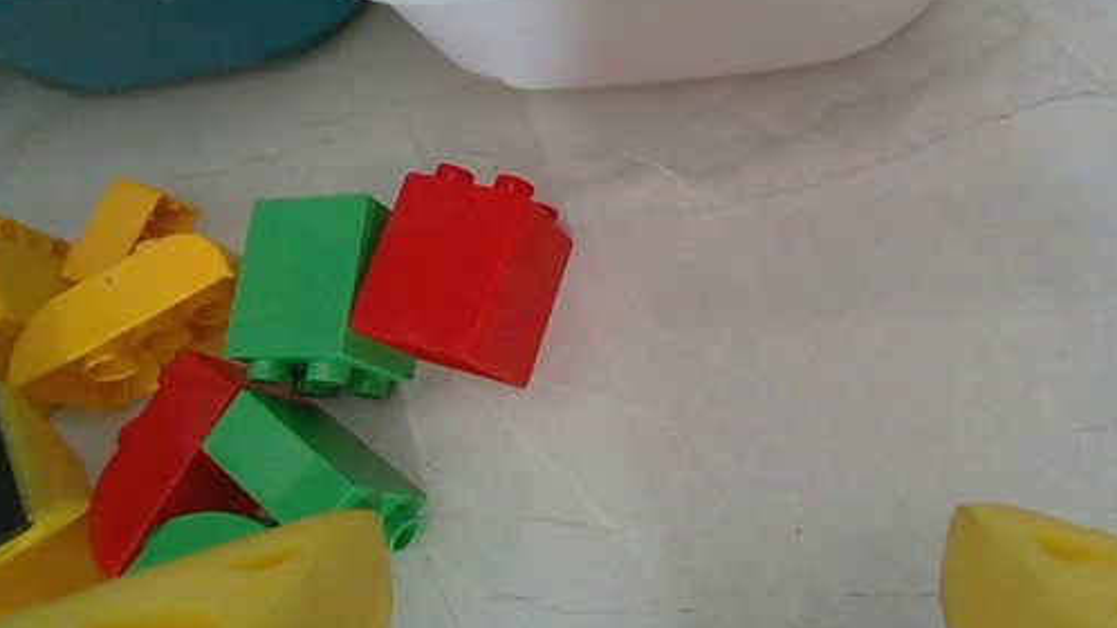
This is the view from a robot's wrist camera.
### If the arm reached for the image centre instead of the green brick at (308, 254), which way would it be off from the green brick at (308, 254), right or left?
Right

### If you cut the picture in two and binned the half with the green brick at (308, 254), which half, left or right, did you bin?
Left

